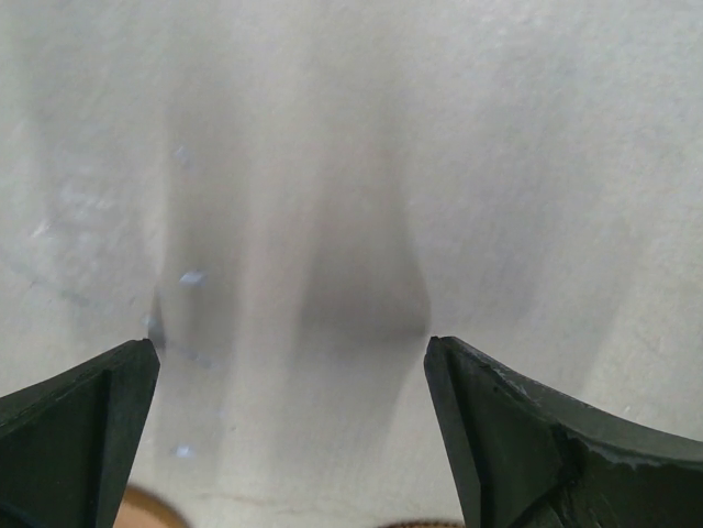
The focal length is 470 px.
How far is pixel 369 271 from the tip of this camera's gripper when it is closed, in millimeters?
34

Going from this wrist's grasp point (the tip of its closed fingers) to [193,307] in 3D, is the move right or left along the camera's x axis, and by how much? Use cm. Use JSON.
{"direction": "left", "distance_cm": 3.2}

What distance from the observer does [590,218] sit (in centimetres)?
15.4

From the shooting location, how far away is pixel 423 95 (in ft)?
0.43

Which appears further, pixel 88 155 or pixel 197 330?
pixel 197 330

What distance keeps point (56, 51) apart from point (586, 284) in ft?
0.56

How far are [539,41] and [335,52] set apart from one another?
0.06 metres

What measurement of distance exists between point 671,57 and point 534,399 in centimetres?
10.9

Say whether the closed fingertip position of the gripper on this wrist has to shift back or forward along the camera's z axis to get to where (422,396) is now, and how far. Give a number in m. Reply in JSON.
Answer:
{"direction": "forward", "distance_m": 0.026}

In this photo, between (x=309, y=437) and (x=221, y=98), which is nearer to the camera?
(x=221, y=98)

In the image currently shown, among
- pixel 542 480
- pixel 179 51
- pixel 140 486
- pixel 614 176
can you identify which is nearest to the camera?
pixel 542 480

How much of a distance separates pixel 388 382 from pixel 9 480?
11.8cm

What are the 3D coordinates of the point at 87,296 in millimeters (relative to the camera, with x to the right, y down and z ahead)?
(-83, 10, 141)

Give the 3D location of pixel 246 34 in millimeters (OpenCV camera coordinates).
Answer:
(-27, -59, 120)

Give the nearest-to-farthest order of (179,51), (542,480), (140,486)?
1. (542,480)
2. (179,51)
3. (140,486)

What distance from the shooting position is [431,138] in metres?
0.14

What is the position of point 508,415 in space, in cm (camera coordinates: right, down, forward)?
(3.0, 3.0, 9.4)

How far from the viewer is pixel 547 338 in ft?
0.56

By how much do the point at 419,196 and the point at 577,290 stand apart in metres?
0.07

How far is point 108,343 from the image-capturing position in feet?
0.49

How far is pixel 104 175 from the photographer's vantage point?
5.04 inches

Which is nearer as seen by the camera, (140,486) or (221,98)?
(221,98)

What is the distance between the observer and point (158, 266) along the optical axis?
0.14 m

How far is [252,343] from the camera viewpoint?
155 mm

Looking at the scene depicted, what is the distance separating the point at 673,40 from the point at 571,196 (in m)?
0.05

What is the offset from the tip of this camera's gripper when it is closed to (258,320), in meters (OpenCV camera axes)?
(-0.012, -0.008, 0.005)

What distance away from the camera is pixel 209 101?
0.409 feet
